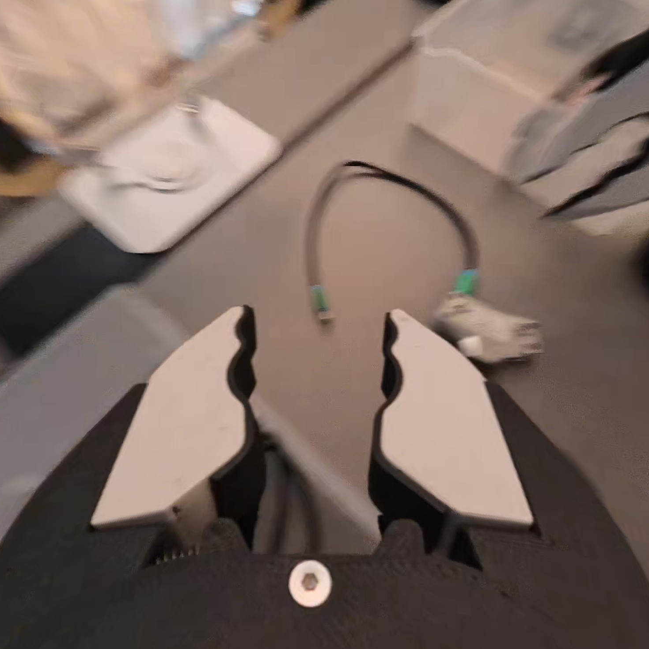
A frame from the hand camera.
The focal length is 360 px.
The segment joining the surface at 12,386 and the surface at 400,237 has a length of 369 millimetres.
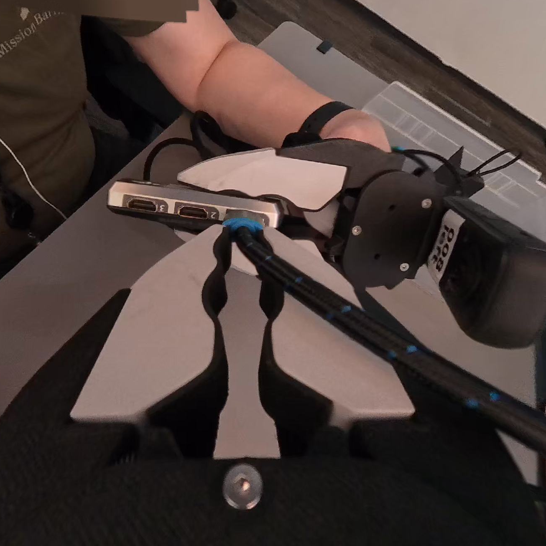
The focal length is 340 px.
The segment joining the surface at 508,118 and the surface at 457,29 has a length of 730 millimetres.
